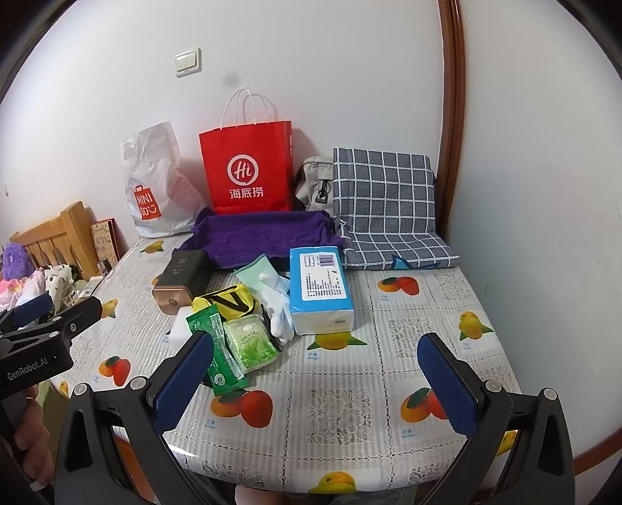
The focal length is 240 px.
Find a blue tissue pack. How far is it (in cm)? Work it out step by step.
Position in the image: (321, 284)
Endpoints: (290, 292), (348, 289)
Span in the image = sqrt((348 - 290)^2 + (292 - 289)^2) = 58 px
Physical span ≈ 8.9 cm
Depth = focal length * physical span / span in the image = 240 * 8.9 / 58 = 36.8 cm
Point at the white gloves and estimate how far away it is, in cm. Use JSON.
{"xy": [281, 307], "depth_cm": 37.3}
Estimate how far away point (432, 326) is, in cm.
36.3
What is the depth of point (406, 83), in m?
0.529
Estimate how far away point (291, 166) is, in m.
0.631
